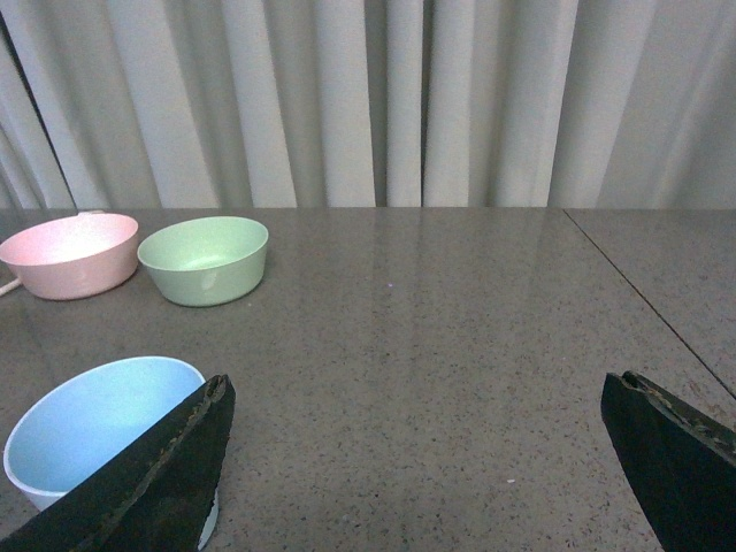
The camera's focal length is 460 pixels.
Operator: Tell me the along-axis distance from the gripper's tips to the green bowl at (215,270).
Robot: 270 mm ahead.
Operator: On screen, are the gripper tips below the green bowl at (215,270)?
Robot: Yes.
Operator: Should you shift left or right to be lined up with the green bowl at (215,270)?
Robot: Going by the photo, left.
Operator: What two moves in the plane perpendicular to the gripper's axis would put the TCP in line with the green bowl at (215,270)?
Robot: It's 141 mm left and 120 mm down.
